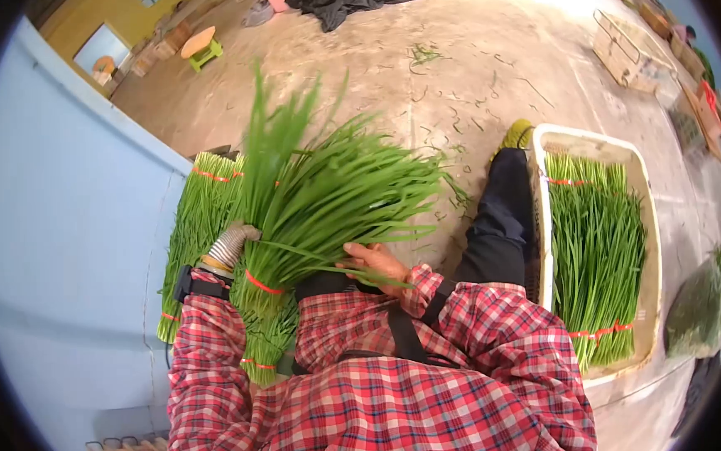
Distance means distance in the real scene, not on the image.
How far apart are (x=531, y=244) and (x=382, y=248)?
1.362ft

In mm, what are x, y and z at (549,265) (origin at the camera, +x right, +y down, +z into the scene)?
(398, 91, 426)

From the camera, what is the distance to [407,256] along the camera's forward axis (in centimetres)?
86.1

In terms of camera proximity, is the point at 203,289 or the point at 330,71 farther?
the point at 330,71

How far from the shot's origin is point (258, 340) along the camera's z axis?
2.671ft

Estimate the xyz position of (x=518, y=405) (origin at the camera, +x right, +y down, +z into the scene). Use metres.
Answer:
(0.125, 0.147, 0.136)

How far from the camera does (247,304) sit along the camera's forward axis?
1.566 feet

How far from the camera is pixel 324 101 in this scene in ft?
3.854

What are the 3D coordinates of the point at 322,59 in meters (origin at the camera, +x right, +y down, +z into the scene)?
(-0.230, -0.988, 1.281)

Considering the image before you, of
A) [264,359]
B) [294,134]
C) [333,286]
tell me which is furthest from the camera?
[264,359]

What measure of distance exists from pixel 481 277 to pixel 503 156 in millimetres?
453

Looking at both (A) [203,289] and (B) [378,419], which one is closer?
(B) [378,419]

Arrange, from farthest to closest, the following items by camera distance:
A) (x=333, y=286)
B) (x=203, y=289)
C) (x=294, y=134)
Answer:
(x=333, y=286)
(x=294, y=134)
(x=203, y=289)

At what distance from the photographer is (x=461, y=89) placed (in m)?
1.008

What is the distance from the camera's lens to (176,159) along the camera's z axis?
872mm

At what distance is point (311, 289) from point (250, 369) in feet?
1.951

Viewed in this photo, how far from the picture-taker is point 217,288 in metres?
0.351

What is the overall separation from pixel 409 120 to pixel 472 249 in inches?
27.45

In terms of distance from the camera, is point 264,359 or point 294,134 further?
point 264,359

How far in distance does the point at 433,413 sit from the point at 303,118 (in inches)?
18.08

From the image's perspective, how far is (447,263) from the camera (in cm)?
82.2

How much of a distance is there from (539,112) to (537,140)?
0.638 metres

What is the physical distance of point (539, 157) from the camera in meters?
0.496
